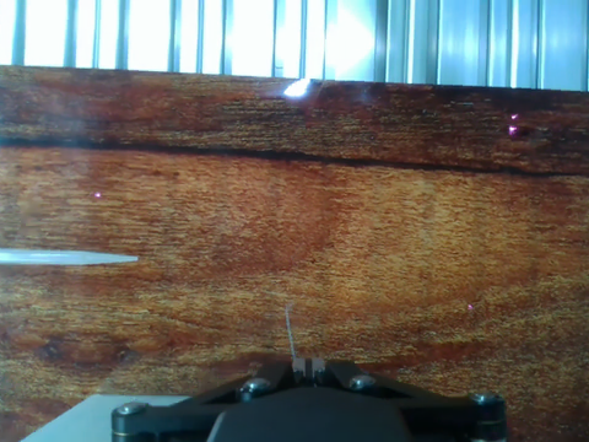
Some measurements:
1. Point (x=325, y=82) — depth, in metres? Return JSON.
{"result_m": 0.428}
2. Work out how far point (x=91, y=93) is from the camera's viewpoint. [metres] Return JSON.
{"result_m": 0.433}
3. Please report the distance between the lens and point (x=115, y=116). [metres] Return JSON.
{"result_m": 0.433}
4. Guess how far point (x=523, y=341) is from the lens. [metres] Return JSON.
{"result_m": 0.417}
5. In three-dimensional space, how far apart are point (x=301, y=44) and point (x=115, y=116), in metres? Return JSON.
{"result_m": 0.153}
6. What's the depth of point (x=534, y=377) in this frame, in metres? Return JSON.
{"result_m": 0.417}
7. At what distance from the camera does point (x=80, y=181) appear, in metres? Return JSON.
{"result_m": 0.433}
